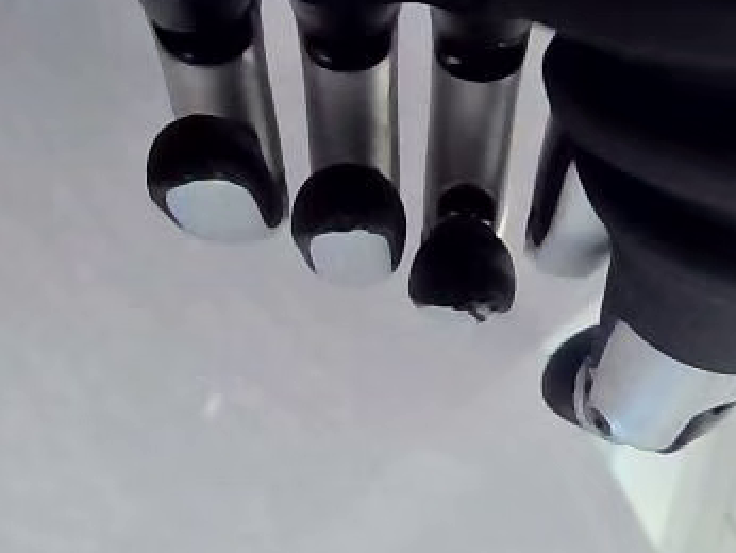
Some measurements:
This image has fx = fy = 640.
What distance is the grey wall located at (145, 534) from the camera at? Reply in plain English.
The photo places the grey wall located at (145, 534) at a depth of 62.3 cm.

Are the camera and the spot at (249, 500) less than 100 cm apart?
Yes.

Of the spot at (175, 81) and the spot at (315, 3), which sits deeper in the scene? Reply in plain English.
Of the spot at (175, 81) and the spot at (315, 3), the more distant from the viewpoint is the spot at (175, 81).

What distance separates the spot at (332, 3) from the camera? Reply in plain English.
The spot at (332, 3) has a depth from the camera of 7.8 cm.

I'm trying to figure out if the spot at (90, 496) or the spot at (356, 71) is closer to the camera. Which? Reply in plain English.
From the camera's viewpoint, the closer of the spot at (90, 496) and the spot at (356, 71) is the spot at (356, 71).

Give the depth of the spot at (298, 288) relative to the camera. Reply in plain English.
The camera is separated from the spot at (298, 288) by 110.0 cm.

